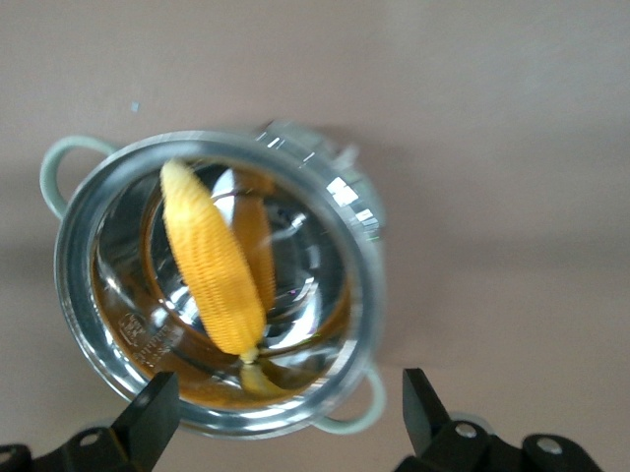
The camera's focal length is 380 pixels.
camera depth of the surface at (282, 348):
320 millimetres
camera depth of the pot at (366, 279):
240 millimetres
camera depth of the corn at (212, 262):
236 millimetres
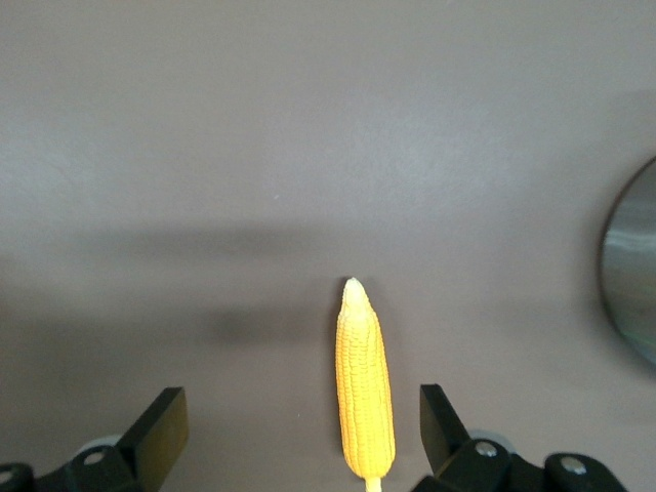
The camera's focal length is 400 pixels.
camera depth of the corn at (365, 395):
334 millimetres
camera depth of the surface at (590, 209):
359 millimetres
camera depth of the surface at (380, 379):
340 millimetres
